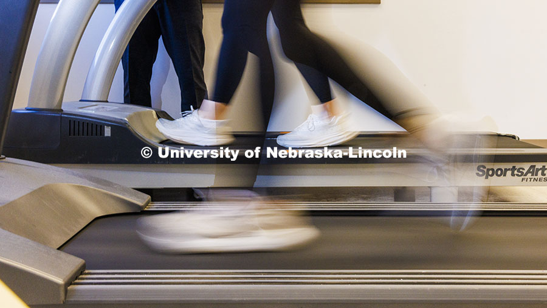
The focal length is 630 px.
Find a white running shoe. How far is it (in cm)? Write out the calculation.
Pixel: (224, 231)
Opposite edges: (137, 231), (317, 231)
Apparent size = 317 - 137 = 180 px
True size: about 31.5 cm
Depth = focal length * true size / apparent size = 630 * 31.5 / 180 = 110.2 cm
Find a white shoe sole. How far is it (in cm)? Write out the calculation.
Pixel: (233, 241)
Opposite edges: (147, 245), (317, 235)
Apparent size = sqrt((317 - 147)^2 + (245 - 235)^2) = 170 px
True size: about 28.5 cm
Depth = focal length * true size / apparent size = 630 * 28.5 / 170 = 105.6 cm
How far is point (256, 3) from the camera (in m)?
1.139
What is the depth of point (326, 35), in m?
1.270
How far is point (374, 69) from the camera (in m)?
1.230
